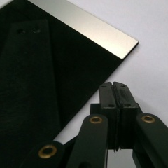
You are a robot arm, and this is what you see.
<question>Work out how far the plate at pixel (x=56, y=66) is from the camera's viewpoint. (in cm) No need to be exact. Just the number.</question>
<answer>15</answer>
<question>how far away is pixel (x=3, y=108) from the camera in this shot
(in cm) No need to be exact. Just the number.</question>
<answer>14</answer>
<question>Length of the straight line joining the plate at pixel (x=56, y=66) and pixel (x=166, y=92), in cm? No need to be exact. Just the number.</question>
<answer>11</answer>
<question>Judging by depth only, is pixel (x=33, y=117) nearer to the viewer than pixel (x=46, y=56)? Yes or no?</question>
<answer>yes</answer>
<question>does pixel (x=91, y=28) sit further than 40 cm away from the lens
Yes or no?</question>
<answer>no</answer>
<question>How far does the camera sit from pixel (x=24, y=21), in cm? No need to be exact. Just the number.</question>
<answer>18</answer>
